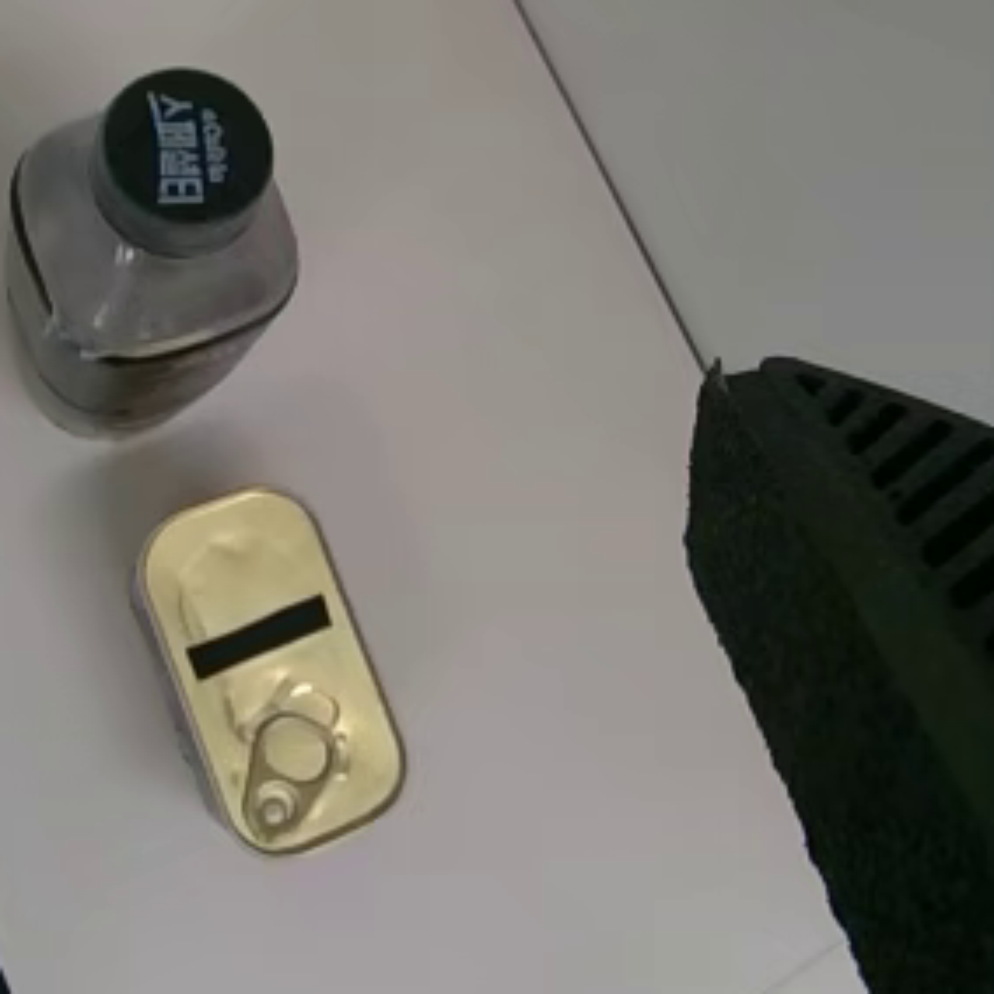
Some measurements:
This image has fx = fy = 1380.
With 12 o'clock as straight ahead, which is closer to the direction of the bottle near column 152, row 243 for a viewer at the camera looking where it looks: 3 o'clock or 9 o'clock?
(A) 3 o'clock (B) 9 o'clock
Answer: B
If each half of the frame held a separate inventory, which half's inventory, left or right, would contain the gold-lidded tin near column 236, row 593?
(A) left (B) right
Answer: A
